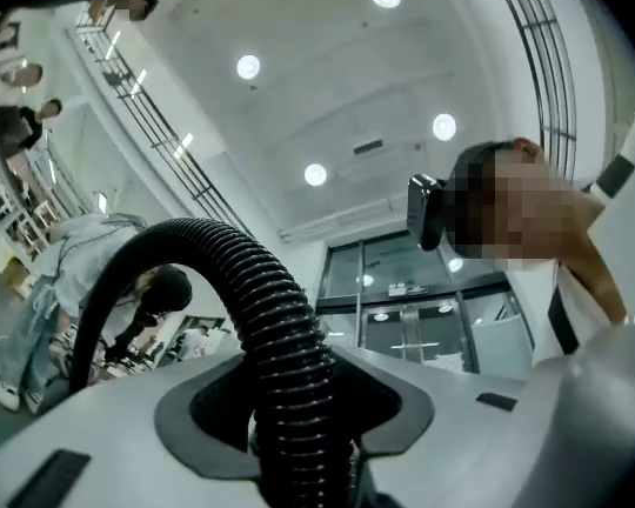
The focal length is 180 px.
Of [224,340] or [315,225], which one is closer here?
[224,340]

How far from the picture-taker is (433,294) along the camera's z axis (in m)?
2.879

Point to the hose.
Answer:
[273, 303]

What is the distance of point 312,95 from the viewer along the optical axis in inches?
144.64

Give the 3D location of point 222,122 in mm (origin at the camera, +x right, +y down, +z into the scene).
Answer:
(-2484, -3674, 3870)

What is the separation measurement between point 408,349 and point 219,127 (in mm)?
6593

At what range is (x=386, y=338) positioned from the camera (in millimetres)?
2727

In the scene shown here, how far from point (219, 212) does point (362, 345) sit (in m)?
3.912

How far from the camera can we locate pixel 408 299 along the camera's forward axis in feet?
9.970

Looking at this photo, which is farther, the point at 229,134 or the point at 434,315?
the point at 229,134

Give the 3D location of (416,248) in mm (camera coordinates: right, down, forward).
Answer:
(2356, -137, 4026)

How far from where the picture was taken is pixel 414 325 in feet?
8.814

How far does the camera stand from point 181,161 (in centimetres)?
284.4

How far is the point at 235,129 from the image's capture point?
4072mm

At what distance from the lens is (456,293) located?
272.0 centimetres

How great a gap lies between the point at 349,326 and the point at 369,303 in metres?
0.570

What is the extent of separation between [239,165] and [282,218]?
6.847 ft
